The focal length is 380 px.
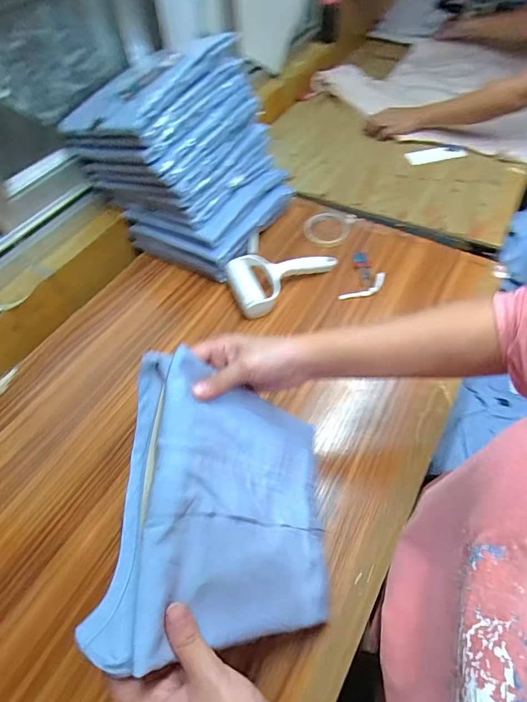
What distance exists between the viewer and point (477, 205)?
0.786 meters

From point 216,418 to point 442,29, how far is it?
1597 mm

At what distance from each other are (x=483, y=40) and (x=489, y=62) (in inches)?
5.34

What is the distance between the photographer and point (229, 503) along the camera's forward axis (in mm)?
314

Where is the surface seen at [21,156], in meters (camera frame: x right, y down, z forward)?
(-0.436, -0.350, 0.689)

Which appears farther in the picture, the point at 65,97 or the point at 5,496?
the point at 65,97

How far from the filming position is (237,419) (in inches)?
14.06

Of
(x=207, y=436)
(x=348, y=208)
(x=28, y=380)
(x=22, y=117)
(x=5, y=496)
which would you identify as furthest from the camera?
(x=348, y=208)

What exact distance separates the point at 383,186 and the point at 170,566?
0.842 metres

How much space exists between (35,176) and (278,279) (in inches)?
17.39

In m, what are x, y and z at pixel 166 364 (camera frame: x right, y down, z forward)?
(-0.081, 0.011, 0.321)

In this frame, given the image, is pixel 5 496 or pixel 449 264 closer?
pixel 5 496

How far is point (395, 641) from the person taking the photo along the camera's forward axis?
327 millimetres

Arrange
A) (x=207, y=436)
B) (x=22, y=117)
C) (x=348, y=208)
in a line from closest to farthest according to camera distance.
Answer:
(x=207, y=436)
(x=22, y=117)
(x=348, y=208)

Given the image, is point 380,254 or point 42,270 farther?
point 380,254

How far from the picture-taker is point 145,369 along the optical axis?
0.316 meters

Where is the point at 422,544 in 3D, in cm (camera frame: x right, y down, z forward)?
(14.4, 17.5, 34.5)

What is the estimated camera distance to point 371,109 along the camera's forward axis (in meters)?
1.139

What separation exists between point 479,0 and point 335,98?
2.543 feet

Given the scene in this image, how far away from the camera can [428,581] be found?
1.040 feet

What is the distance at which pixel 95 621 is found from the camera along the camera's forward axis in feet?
0.791

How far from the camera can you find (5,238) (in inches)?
24.00

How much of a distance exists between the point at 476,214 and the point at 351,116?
48.4 cm
